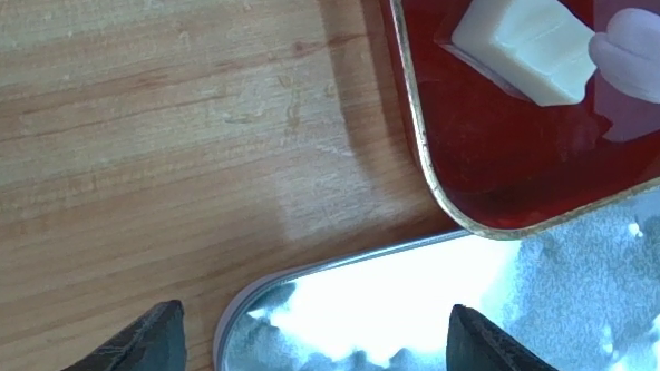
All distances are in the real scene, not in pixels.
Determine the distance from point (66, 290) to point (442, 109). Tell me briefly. Estimated: 10.4 centimetres.
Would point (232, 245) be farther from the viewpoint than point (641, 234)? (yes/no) no
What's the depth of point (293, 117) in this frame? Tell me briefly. Somewhere near 18.0 centimetres.
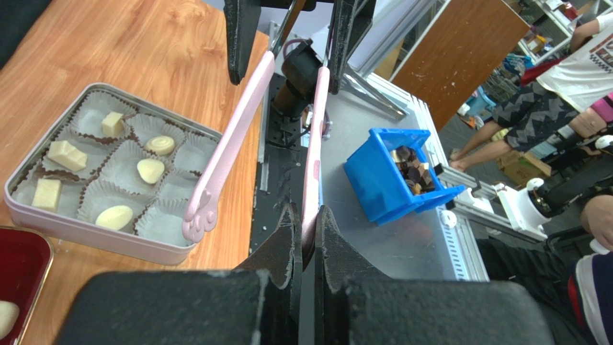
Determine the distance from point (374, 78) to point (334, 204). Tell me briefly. Estimated: 52.1 centimetres.
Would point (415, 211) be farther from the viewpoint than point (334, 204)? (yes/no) yes
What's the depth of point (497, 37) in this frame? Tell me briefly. Somewhere near 223.6 centimetres.
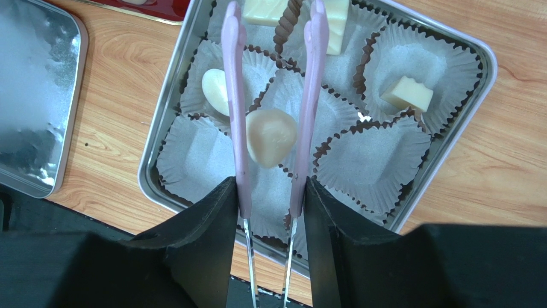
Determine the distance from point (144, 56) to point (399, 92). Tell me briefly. Estimated: 21.0 centimetres.
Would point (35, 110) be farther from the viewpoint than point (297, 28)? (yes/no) yes
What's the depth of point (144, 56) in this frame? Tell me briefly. Somewhere near 24.0 centimetres.
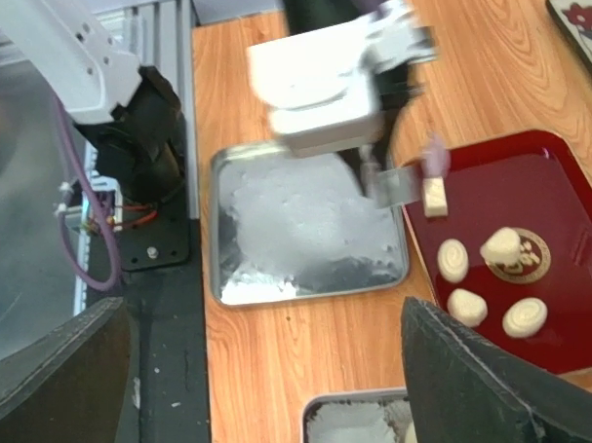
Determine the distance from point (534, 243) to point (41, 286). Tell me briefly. Estimated: 47.4 centimetres.
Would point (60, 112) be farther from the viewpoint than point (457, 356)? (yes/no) yes
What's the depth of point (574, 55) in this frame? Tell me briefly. Somewhere near 68.4 centimetres.
